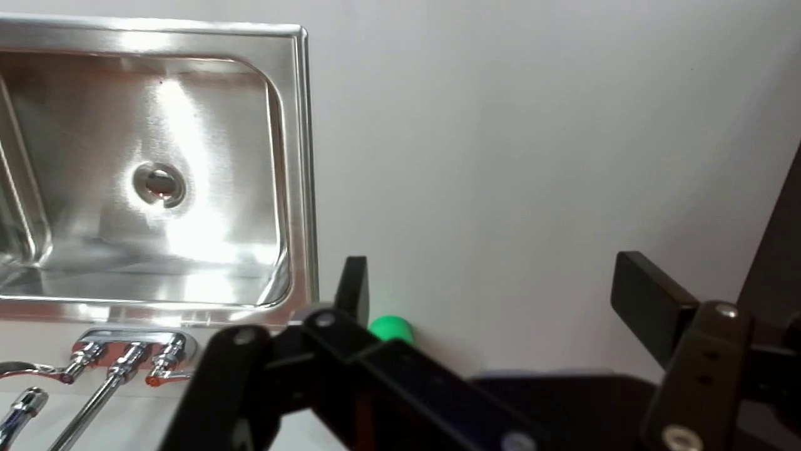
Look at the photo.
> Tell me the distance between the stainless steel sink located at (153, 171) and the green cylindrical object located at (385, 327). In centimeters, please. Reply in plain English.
The segment joining the stainless steel sink located at (153, 171) and the green cylindrical object located at (385, 327) has a length of 37.1 centimeters.
